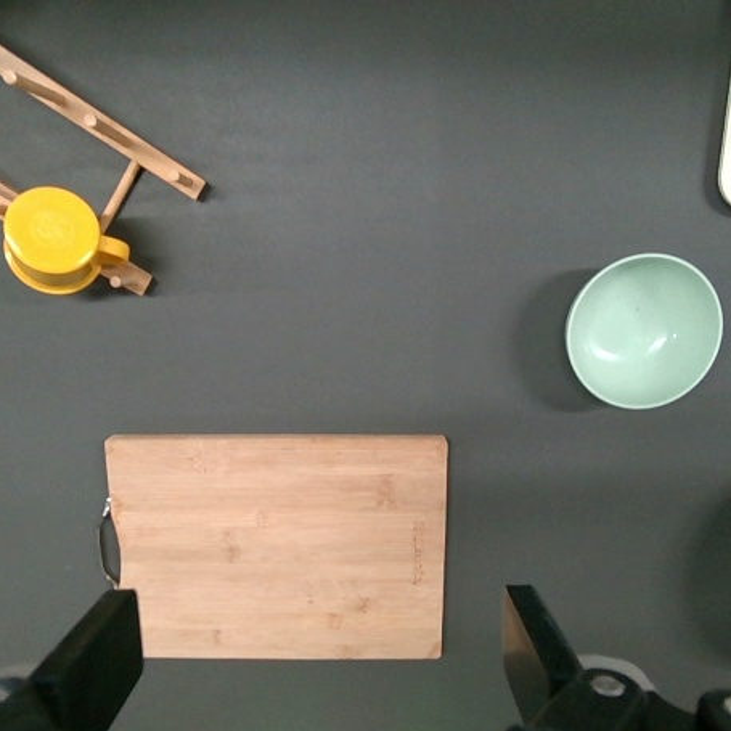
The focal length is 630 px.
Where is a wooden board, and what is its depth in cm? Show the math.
Position in the image: (270, 547)
Opposite edges: (119, 547), (444, 547)
Size in the image = 444 − 119 = 325 px
Actual size ≈ 32.6 cm
Depth = focal length × actual size / size in the image = 630 × 32.6 / 325 = 63.2 cm
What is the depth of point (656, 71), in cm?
53.9
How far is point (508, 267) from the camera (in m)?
0.58
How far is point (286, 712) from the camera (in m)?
0.68
